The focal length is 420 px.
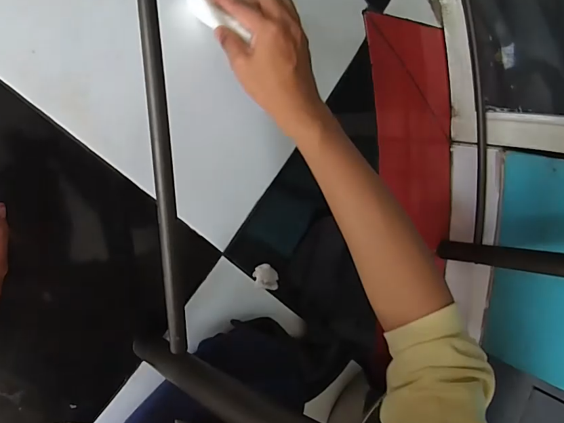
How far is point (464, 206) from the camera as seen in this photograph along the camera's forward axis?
2.216 ft

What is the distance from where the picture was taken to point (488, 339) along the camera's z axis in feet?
2.22

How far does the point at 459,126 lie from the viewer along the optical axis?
0.67 meters

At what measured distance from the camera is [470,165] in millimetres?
649

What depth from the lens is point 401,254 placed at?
34.2 cm

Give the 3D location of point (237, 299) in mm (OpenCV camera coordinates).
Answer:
(-49, 101, 474)

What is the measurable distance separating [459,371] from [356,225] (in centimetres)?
14.9

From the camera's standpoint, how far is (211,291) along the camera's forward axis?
0.46m

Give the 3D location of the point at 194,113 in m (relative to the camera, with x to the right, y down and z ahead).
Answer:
(-0.088, -0.102, 0.420)

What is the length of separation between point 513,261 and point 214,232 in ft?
1.79

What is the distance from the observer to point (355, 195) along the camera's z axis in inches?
13.88

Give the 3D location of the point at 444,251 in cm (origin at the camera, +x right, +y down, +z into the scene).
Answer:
(30.1, 6.9, 72.0)

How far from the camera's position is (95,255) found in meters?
0.76

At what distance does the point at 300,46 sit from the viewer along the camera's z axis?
13.84 inches
